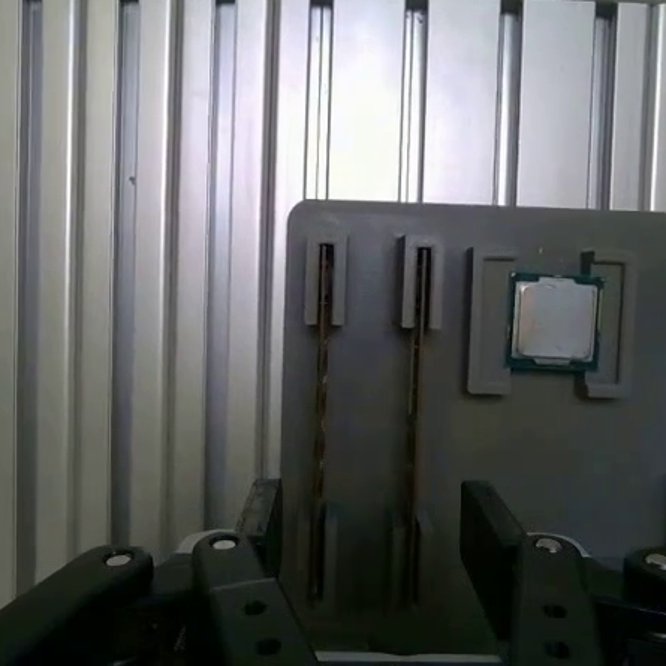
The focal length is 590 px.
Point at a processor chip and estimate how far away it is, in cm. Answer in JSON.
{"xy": [554, 330], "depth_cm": 22.7}
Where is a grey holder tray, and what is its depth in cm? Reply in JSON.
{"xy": [579, 449], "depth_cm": 24.0}
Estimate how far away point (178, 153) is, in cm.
24.2
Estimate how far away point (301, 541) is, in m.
0.233
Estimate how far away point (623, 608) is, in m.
0.101
